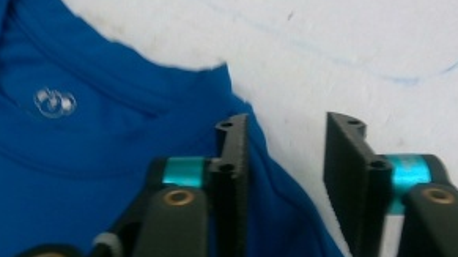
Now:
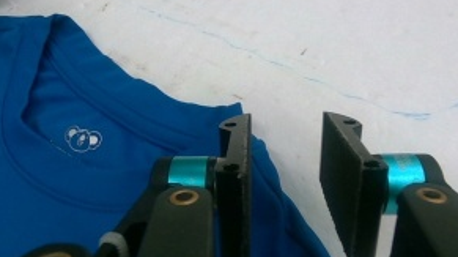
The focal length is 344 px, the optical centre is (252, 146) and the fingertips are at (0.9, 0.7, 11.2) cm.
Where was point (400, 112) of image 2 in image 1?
[389, 77]
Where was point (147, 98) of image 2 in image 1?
[125, 62]
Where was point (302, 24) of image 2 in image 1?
out of view
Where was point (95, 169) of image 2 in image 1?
[70, 136]
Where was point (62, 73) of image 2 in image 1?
[29, 33]
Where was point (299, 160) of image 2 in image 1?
[287, 124]
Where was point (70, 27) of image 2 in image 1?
out of view
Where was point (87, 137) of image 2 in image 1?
[59, 102]
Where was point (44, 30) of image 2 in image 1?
out of view
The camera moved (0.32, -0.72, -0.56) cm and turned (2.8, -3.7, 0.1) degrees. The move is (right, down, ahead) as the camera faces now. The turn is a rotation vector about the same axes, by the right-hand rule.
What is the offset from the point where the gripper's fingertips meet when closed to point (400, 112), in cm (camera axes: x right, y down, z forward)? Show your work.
In image 1: (389, 77)
Lens distortion: small
Corrected for the turn = (389, 77) rotated by (-2.8, 3.7, -0.1) degrees = (414, 92)
Parallax in y = 92 - 112 = -20 px
Pixels from centre = 92 - 146 = -54 px
Depth = (focal length * move down - pixels from centre * move ahead) / parallax = (344 * (-0.72) - (-54) * (-0.56)) / (-20) = (-247.68 - 30.24) / (-20) = -277.92 / (-20) = 13.9 cm
Right of the camera = (x - centre x) * depth / focal length = (400 - 252) * 13.9 / 344 = 6.0 cm
Down from the camera = (y - centre y) * depth / focal length = (112 - 146) * 13.9 / 344 = -1.4 cm
From the fingertips = (right, down, depth) - fingertips = (6.0, -1.4, 13.9) - (0.9, 0.7, 11.2) = (5.1, -2.1, 2.7) cm
If I closed now, would that point be between the fingertips? no
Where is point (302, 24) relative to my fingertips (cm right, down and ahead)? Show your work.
In image 1: out of view, so can't triangulate
Depth ≈ 17.4 cm
Right of the camera = (x - centre x) * depth / focal length = (302 - 252) * 17.4 / 344 = 2.5 cm
Down from the camera = (y - centre y) * depth / focal length = (24 - 146) * 17.4 / 344 = -6.2 cm
From the fingertips = (right, down, depth) - fingertips = (2.5, -6.2, 17.4) - (0.9, 0.7, 11.2) = (1.6, -6.9, 6.2) cm
If I closed now, would that point be between the fingertips? no
